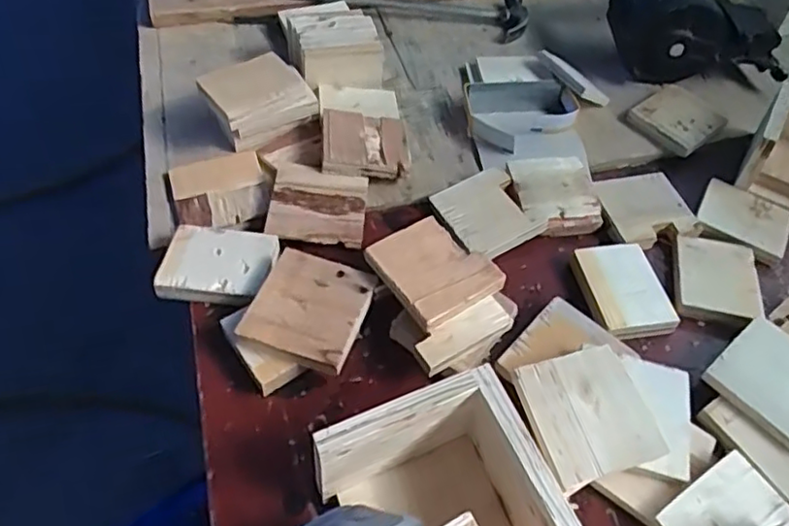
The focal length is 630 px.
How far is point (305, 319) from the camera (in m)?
0.513
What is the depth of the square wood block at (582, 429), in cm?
47.6
